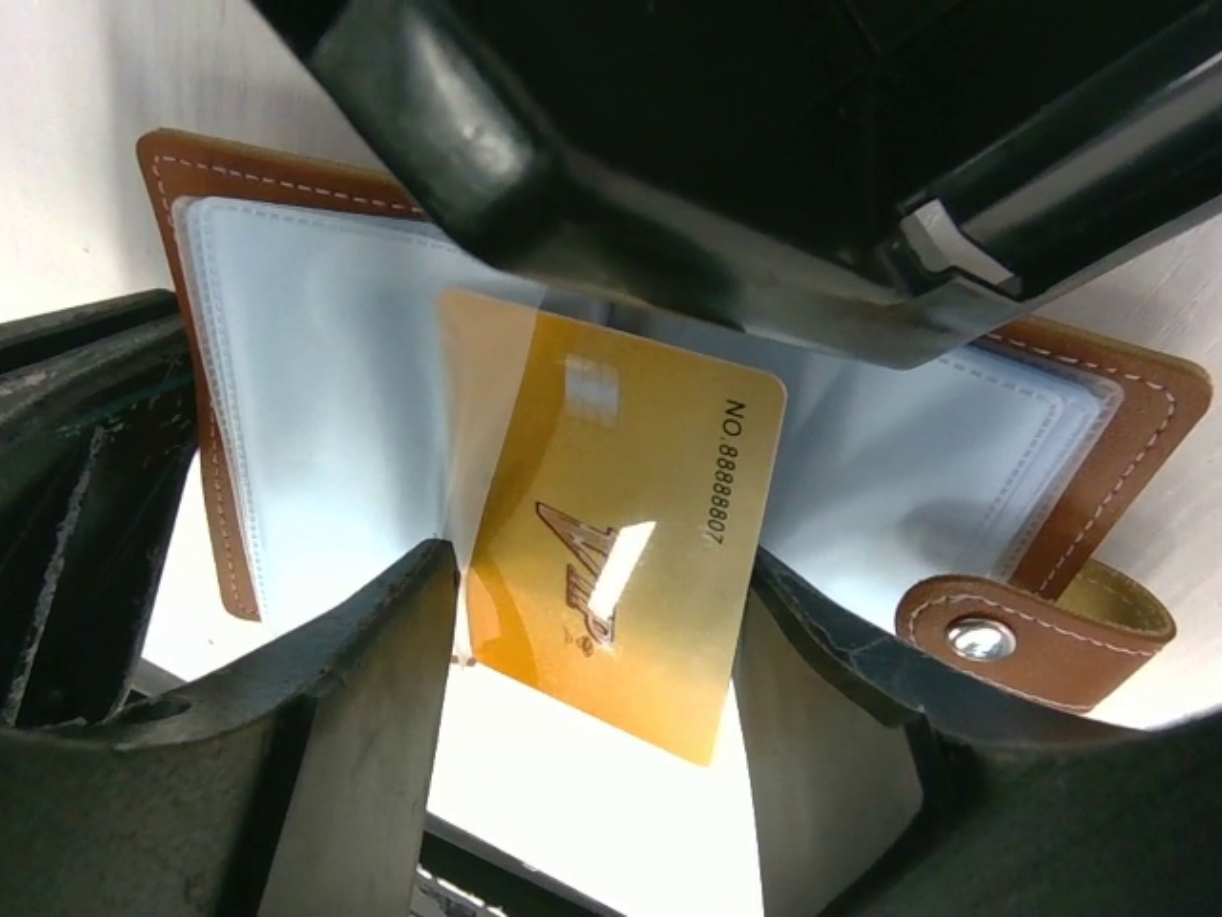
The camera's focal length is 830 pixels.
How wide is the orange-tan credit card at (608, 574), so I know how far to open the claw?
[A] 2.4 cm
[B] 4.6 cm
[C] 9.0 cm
[B]
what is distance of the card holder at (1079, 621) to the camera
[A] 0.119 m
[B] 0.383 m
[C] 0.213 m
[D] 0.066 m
[A]
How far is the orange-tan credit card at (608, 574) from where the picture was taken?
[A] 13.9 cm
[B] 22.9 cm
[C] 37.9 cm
[A]
